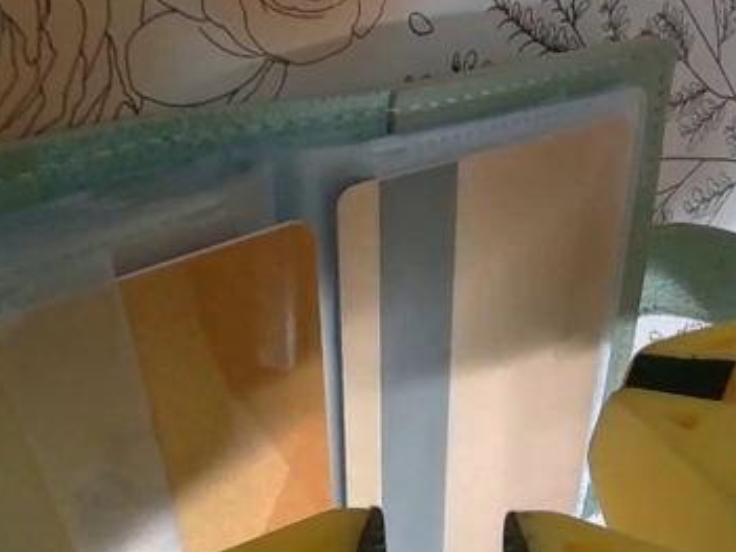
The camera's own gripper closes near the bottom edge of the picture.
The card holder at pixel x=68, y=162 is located 5.9 cm from the end effector's fingertips.
